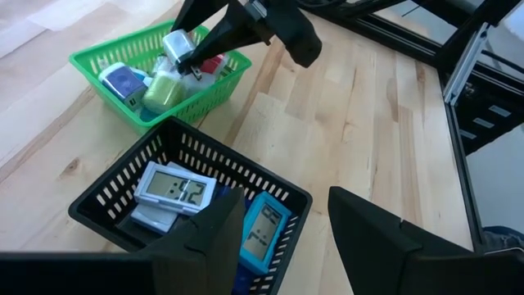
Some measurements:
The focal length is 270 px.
Prompt: The black basket at pixel x=173, y=142 — left of the gripper or not? Answer yes or no.
Response: Yes.

Prompt: Is the green basket at pixel x=135, y=49 positioned to the left or right of the gripper in this frame?
Response: Left.

Prompt: Wrist camera view: which way, up or down, to aim the gripper at the green basket at pixel x=135, y=49?
Response: Up.

